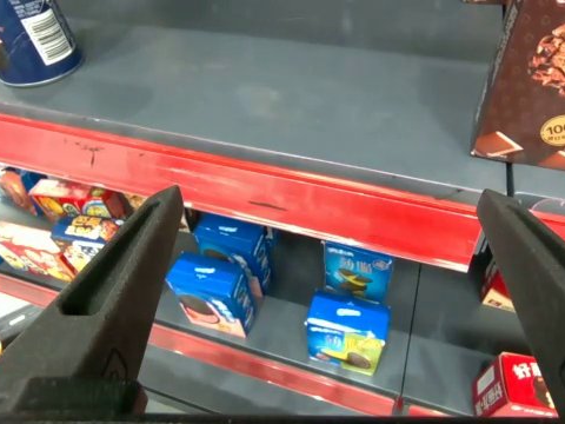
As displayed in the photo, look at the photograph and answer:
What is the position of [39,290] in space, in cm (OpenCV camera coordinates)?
(-42.4, 13.7, 69.8)

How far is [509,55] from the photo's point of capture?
0.571 feet

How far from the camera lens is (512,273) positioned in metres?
0.10

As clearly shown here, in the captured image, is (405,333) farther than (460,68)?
Yes

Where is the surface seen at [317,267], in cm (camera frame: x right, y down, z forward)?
(5.9, 9.4, 64.5)

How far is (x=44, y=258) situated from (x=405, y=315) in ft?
1.92

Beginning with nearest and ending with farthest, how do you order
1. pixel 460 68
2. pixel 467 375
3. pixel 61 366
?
pixel 61 366 < pixel 460 68 < pixel 467 375

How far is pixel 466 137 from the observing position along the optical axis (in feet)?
0.76

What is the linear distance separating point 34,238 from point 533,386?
731 millimetres

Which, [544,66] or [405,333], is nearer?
[544,66]

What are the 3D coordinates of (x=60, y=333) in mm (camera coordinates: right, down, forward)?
(-41, 22, 73)

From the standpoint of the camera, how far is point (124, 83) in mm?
311

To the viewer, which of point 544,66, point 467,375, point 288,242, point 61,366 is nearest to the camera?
point 61,366

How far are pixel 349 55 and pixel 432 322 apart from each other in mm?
440

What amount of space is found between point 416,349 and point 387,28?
443 mm

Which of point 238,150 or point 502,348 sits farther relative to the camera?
point 502,348

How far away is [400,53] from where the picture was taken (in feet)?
0.99

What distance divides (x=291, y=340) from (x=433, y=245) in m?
0.40

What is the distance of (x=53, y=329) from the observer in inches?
2.92

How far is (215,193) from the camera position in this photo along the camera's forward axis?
26.2cm

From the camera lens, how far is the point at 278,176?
0.779ft

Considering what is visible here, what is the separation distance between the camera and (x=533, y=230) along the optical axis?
0.322 ft
